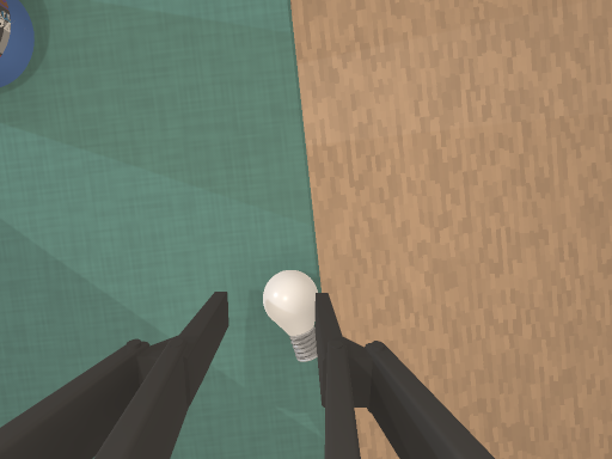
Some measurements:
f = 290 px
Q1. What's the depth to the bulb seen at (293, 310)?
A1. around 161 mm

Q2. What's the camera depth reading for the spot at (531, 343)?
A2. around 937 mm

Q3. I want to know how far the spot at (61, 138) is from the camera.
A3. around 191 mm

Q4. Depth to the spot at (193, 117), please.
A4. around 189 mm

